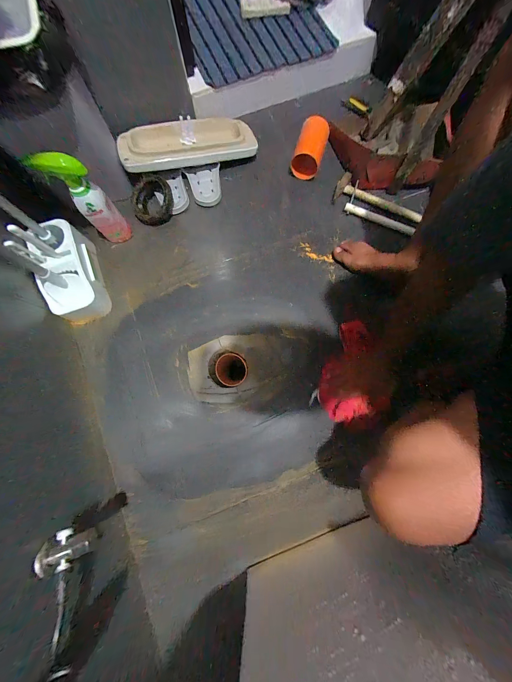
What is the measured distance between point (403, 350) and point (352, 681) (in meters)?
0.503

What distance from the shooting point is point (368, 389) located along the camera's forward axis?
53.6 cm

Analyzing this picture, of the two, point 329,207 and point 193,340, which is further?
point 329,207

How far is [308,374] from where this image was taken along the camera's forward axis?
586 mm

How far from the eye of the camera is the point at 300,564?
44.7cm

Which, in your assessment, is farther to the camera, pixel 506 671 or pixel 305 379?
pixel 305 379

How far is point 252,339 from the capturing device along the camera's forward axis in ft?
2.001

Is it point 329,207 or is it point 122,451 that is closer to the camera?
point 122,451

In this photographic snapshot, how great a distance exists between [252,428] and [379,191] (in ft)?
2.475

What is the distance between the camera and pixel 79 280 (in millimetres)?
538

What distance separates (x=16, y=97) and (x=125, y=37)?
28.4 centimetres

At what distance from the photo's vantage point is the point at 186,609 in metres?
0.427

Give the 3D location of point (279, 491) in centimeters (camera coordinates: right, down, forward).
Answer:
(5.6, 35.4, 54.1)

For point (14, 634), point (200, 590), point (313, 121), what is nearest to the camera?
point (14, 634)

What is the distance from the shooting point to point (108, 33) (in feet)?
1.598

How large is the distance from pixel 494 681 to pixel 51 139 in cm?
103.9

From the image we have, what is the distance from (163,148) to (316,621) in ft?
3.530

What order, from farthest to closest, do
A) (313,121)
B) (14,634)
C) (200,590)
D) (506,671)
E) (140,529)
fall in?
(313,121), (140,529), (200,590), (14,634), (506,671)

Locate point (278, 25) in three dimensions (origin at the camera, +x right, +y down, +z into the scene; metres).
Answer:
(0.063, -0.871, 0.634)

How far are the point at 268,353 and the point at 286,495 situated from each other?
339 millimetres

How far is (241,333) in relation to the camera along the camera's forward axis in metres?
0.608

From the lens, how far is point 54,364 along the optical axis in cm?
54.0

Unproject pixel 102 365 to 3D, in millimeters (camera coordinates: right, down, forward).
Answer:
(-392, 62, 588)
